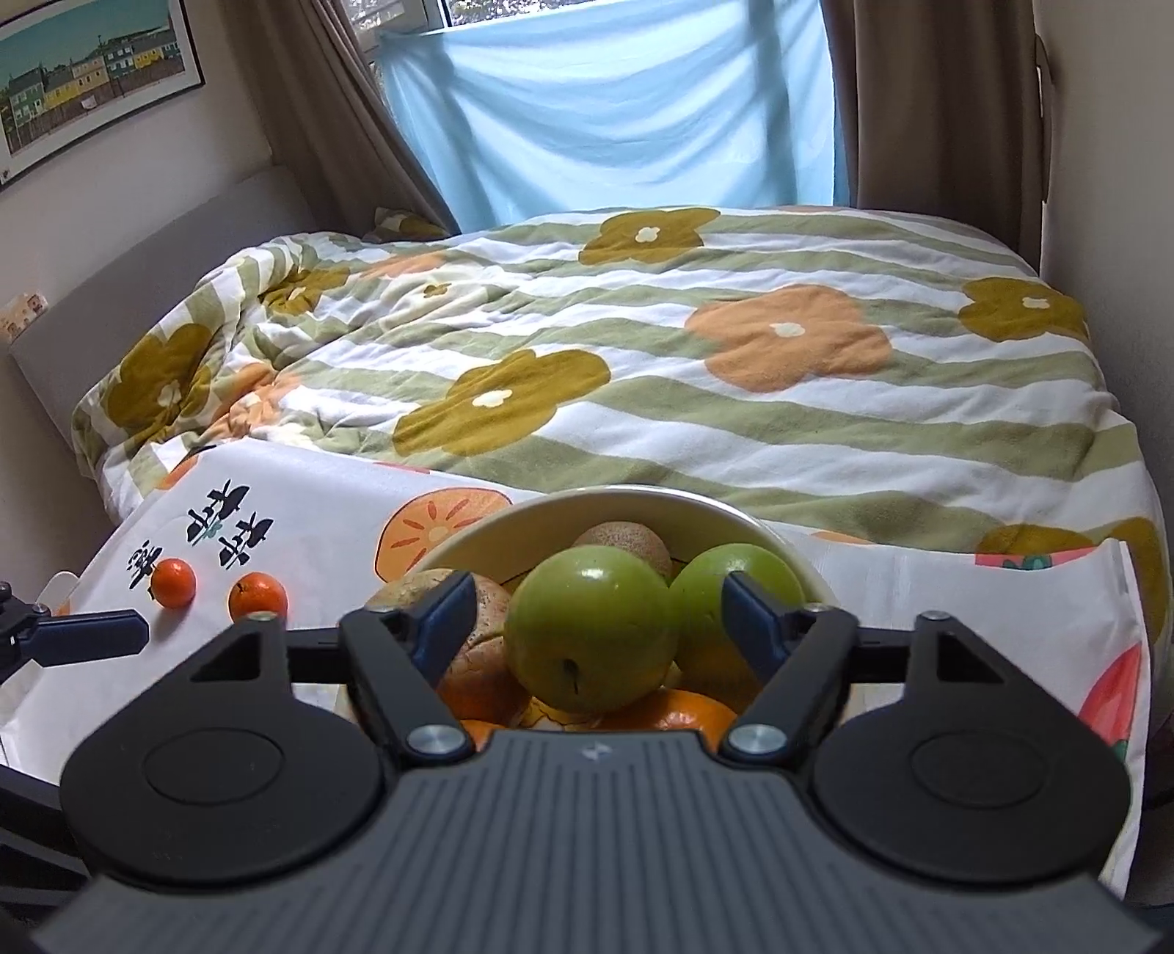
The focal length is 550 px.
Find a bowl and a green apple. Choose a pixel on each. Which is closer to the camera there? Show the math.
Bowl: at (511, 541), depth ≈ 25.5 cm
Green apple: at (588, 630), depth ≈ 15.0 cm
Depths: 15.0 < 25.5
Closer: green apple
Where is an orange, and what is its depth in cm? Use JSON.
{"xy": [254, 594], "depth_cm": 25.9}
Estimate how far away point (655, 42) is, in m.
1.12
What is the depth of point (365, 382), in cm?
88.6
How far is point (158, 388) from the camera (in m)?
0.87
